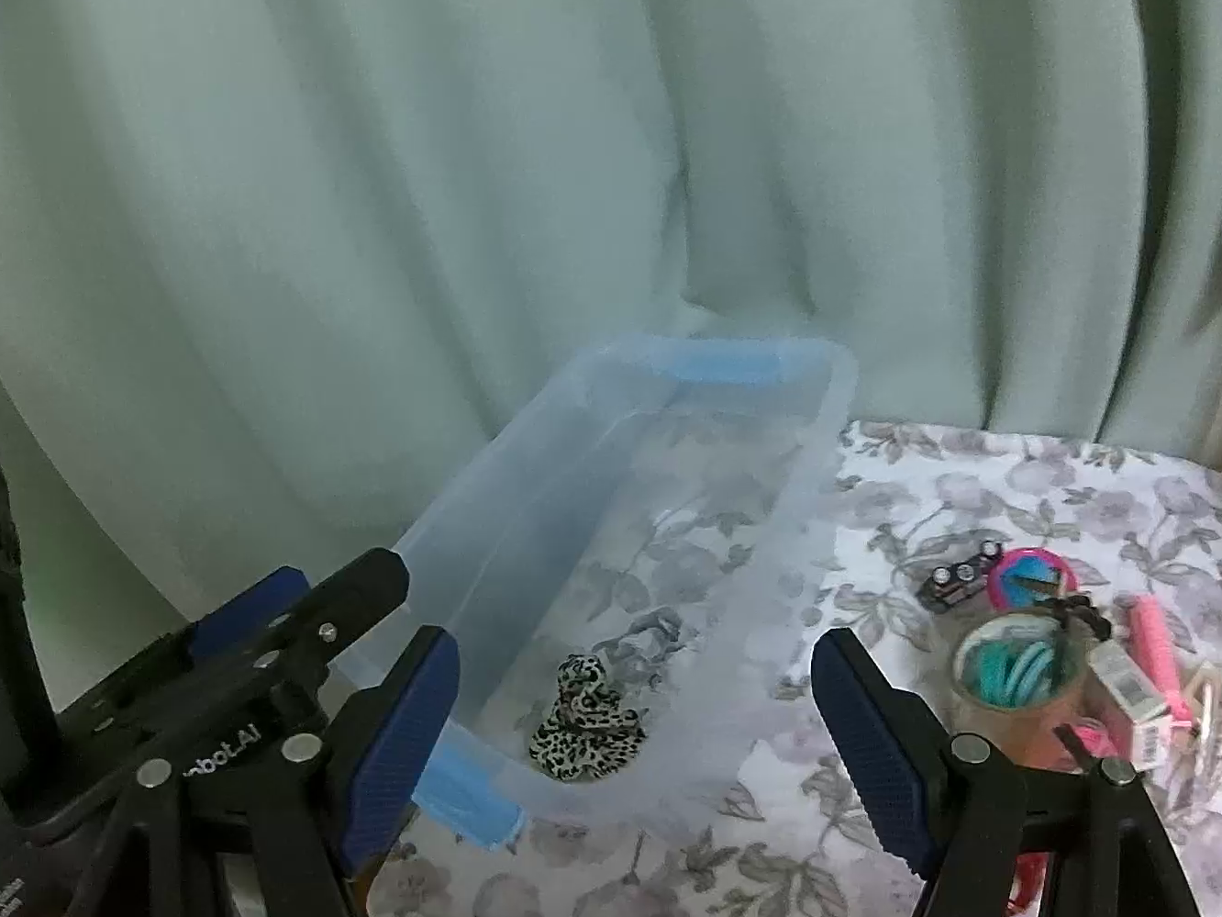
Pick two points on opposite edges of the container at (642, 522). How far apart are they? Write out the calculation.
Real span ≈ 24.1 cm
Edges: (473, 461), (775, 681)
Apparent span = √((775 - 473)² + (681 - 461)²) = 374 px
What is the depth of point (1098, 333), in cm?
29.6
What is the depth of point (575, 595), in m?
0.458
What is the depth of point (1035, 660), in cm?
23.0
